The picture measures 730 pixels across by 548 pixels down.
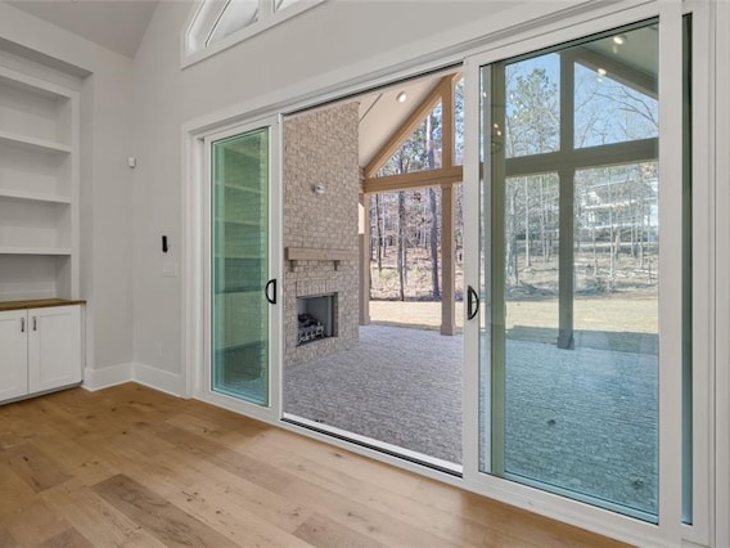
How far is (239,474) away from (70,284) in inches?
113

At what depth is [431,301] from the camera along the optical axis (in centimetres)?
978

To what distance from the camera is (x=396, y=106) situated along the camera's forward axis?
7.09m

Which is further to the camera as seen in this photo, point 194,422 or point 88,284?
point 88,284

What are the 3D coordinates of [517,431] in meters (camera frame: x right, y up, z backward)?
(0.77, -0.79, -1.88)

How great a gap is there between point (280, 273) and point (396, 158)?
650cm

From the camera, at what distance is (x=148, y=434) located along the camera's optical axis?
2680 mm

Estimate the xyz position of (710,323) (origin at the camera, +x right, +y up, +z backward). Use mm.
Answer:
(1341, -192, -1427)

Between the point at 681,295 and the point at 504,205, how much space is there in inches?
32.3

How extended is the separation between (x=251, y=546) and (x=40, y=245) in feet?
12.3

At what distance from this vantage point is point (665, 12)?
1482 millimetres

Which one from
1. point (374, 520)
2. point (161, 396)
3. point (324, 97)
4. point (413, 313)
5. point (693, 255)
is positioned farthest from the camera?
point (413, 313)

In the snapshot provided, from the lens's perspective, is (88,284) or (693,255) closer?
(693,255)

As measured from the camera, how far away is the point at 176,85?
138 inches

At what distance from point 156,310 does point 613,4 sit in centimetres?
395

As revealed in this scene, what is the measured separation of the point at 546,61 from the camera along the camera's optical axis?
1.78 meters

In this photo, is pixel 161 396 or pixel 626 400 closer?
pixel 626 400

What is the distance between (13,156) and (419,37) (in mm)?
3850

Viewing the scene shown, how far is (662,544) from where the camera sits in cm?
150

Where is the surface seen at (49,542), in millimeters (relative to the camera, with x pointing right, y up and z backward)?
(-1320, -1124, -1652)

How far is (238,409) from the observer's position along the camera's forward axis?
306 cm

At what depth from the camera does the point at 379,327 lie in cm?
743

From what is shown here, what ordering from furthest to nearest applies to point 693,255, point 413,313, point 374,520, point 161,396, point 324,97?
1. point 413,313
2. point 161,396
3. point 324,97
4. point 374,520
5. point 693,255
